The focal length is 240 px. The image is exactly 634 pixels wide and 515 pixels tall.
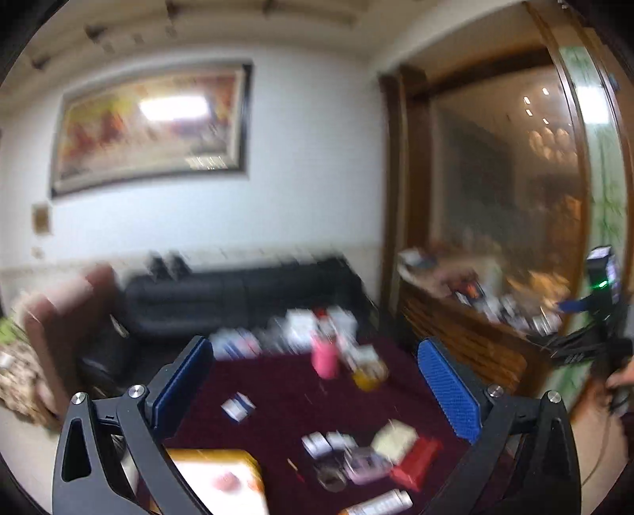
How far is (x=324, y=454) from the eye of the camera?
45.0cm

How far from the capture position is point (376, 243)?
2.187 m

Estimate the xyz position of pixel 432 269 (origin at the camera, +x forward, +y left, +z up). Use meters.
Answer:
(1.493, -0.769, -0.019)

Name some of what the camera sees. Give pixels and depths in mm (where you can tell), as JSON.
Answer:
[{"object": "orange-rimmed white box", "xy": [222, 483]}, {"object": "single small blue-and-white box", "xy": [237, 407], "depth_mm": 555}, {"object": "desk", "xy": [277, 396], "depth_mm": 654}]

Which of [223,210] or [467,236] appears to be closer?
[467,236]

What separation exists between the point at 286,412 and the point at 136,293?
1.418 metres

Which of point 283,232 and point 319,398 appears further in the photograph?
point 283,232

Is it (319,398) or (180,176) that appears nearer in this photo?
(319,398)

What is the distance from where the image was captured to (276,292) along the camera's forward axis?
170.8 cm

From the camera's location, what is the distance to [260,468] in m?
0.397

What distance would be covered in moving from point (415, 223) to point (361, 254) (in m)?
0.624

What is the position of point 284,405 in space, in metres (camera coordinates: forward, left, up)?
(0.618, 0.091, -0.401)

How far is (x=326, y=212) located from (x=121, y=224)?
168.9 centimetres

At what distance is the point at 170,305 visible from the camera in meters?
1.447

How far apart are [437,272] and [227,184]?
1.626 m

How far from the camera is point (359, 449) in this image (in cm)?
45.4

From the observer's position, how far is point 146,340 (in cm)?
132.0

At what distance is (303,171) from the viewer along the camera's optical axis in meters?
1.829
